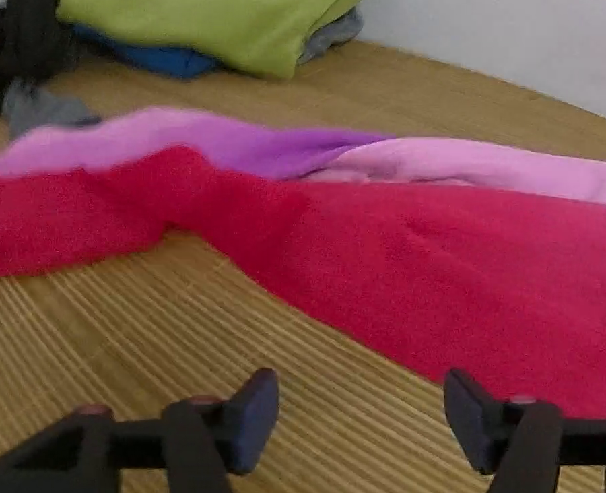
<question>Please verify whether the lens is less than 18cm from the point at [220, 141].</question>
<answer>Nope.</answer>
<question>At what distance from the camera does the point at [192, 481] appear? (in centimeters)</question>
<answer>7cm.</answer>
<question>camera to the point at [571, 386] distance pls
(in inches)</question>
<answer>8in.</answer>
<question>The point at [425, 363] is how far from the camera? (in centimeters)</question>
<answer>23cm.</answer>
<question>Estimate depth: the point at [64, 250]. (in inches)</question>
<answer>12in.</answer>
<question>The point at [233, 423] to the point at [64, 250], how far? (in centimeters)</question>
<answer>24cm.</answer>
